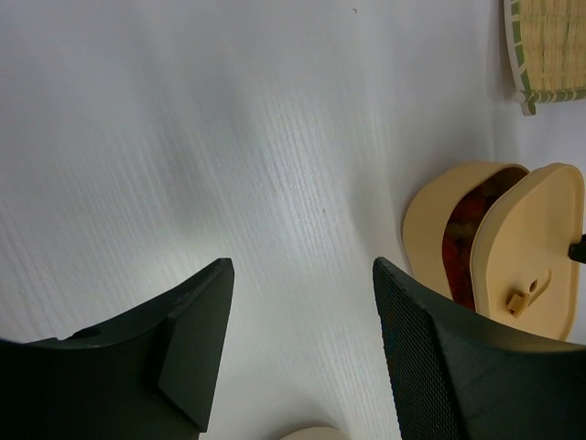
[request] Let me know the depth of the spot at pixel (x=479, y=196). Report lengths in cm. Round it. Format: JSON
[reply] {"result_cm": 26}
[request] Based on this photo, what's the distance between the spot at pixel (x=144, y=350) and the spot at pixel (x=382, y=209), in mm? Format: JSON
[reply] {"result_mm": 211}
